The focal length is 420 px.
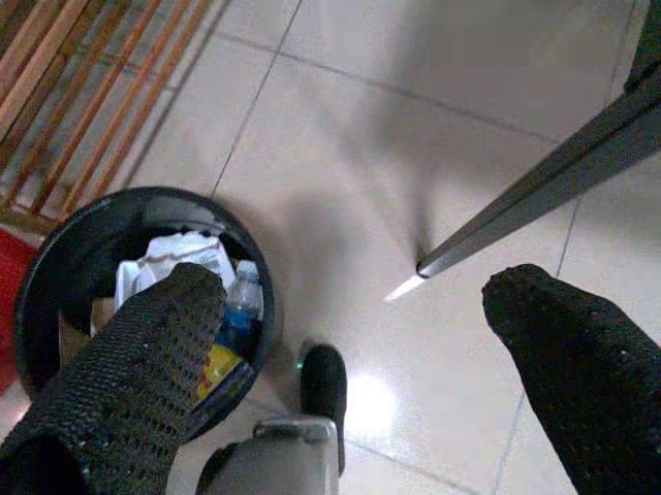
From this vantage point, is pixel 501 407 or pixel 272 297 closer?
pixel 272 297

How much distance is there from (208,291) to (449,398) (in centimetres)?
57.7

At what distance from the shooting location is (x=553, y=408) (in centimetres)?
7.8

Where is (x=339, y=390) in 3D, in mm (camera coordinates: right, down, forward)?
(12, 201, 567)

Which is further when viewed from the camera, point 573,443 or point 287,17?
point 287,17

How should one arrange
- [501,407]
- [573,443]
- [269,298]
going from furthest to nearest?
[501,407] > [269,298] > [573,443]

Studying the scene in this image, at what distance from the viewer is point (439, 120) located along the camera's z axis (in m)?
0.645

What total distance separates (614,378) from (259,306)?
0.551 metres

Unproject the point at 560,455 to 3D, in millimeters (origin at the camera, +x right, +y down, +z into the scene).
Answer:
(42, 39, 76)

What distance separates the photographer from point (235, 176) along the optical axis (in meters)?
0.660

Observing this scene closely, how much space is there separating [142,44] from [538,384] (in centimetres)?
76.5

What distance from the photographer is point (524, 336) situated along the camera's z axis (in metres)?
0.087

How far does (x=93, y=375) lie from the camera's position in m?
0.061

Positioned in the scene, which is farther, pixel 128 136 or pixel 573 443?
pixel 128 136

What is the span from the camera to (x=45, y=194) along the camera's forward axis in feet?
2.085

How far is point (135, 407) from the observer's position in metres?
0.063

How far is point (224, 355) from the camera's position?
0.492m

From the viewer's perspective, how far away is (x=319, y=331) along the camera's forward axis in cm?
62.2

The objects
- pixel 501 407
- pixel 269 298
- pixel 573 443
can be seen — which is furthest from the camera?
pixel 501 407

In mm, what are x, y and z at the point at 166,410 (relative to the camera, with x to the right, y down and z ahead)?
(-28, 29, 72)

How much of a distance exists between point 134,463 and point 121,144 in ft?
2.238

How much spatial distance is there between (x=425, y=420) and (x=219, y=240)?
0.393 m

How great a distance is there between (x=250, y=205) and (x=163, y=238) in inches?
5.69
